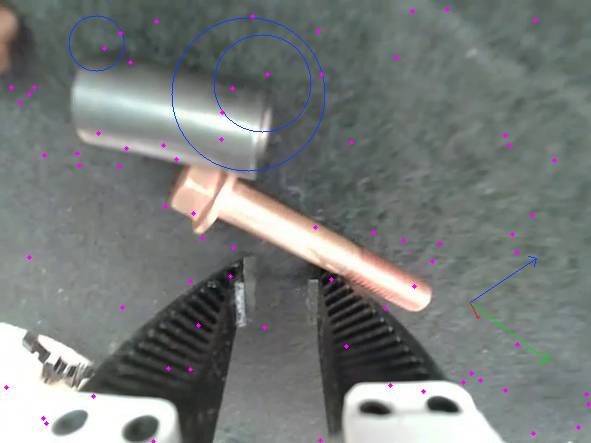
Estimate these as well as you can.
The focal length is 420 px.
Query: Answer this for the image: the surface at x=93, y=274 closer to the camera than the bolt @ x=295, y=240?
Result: no
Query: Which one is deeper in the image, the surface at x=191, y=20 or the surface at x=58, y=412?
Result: surface at x=191, y=20
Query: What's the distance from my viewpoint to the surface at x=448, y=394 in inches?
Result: 3.0
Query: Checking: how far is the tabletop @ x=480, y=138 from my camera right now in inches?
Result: 3.8
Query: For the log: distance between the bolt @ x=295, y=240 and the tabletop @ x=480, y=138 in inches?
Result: 2.1
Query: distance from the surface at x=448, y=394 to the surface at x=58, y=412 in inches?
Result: 2.7
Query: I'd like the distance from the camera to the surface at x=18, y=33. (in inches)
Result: 4.2
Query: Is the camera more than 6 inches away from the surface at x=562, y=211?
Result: no
